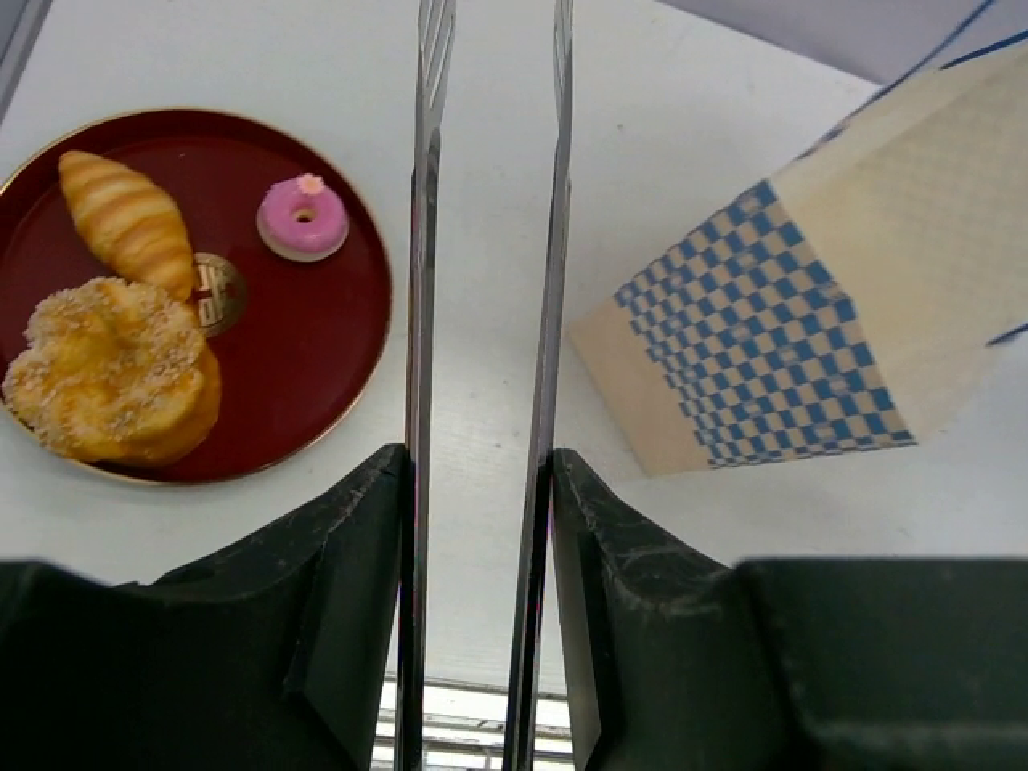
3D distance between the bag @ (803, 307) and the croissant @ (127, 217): 0.451 m
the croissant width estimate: 0.071 m
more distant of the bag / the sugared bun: the sugared bun
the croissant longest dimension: 0.120 m
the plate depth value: 0.505 m
